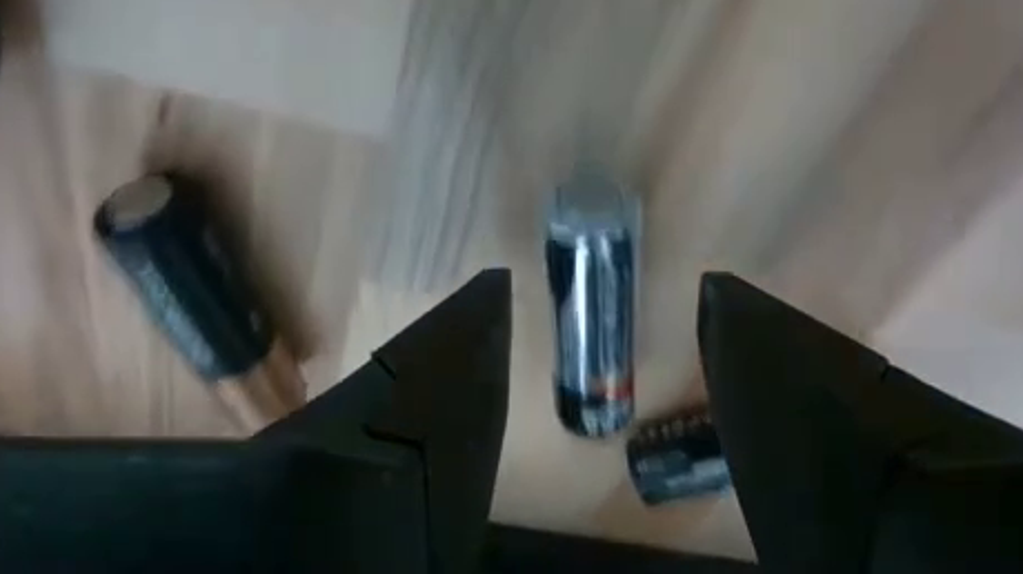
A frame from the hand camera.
Input: With y growing downward, would a filter keeping objects whose y is smaller than the y of the dark battery at x=679, y=470 keep the silvery battery at x=594, y=212?
Output: yes
Input: If a gradient fades the image to black at its bottom edge, which of the dark battery at x=679, y=470 or the silvery battery at x=594, y=212 would be dimmed more?
Output: the dark battery
